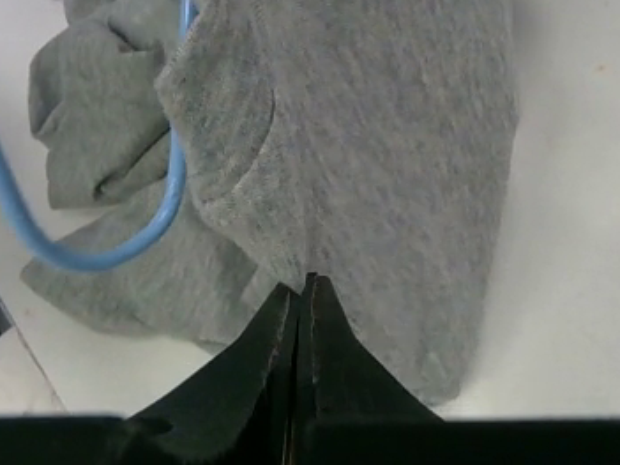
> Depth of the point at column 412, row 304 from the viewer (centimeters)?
Looks like 19.7 centimeters.
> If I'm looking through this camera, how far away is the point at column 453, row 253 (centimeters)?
Roughly 20.7 centimeters.
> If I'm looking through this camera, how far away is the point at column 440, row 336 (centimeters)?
Roughly 21.5 centimeters.
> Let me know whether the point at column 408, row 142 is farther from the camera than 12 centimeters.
Yes.
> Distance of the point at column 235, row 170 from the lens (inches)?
It's roughly 5.4 inches from the lens.
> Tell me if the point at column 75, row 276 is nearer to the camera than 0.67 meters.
Yes.
